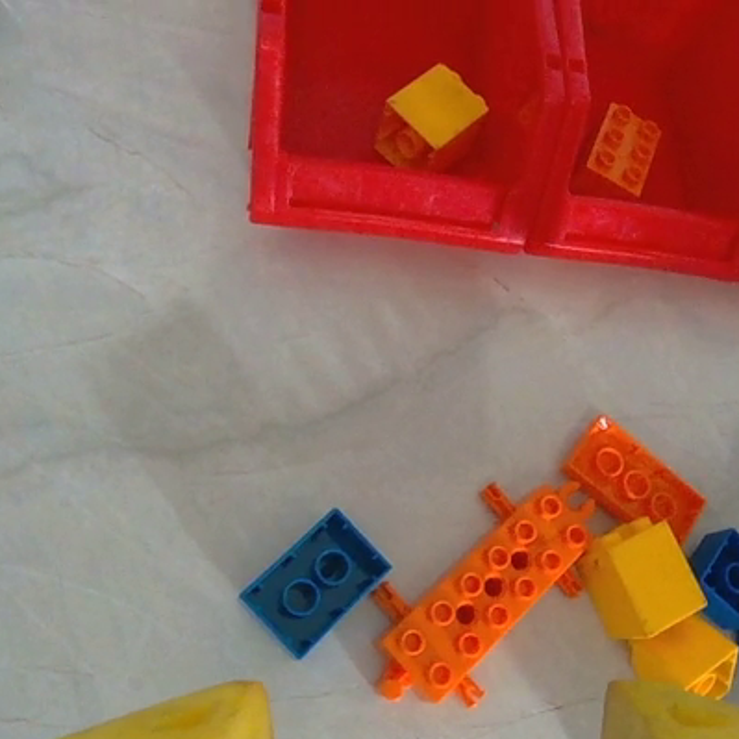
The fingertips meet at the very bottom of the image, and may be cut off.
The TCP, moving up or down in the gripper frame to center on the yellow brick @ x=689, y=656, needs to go 13.4 cm down.
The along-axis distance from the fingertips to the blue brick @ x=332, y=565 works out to 15.9 cm.
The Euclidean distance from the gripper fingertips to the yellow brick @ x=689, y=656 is 23.3 cm.
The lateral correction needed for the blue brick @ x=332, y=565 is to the left.
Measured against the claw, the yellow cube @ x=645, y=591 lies right.
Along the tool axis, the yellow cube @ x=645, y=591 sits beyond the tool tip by 16.8 cm.
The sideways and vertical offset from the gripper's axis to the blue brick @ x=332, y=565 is 3.7 cm left and 8.8 cm down.
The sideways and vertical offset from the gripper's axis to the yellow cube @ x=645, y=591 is 8.6 cm right and 10.8 cm down.
